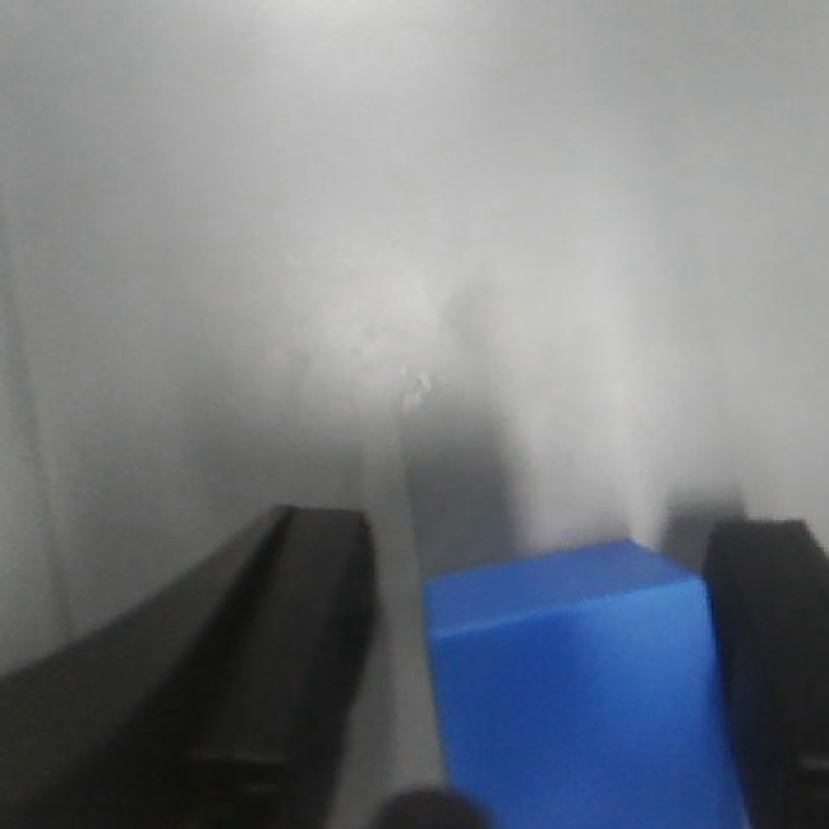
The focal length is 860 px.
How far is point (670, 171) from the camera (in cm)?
13.7
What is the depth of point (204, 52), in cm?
12.8
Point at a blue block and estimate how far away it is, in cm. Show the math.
Position in the image: (575, 672)
Endpoints: (439, 724), (717, 678)
Size in the image = √((717 − 439)² + (724 − 678)²) = 282 px
Real size ≈ 3.3 cm
Distance = focal length × real size / size in the image = 860 × 3.3 / 282 = 10.1 cm
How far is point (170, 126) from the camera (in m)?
0.127
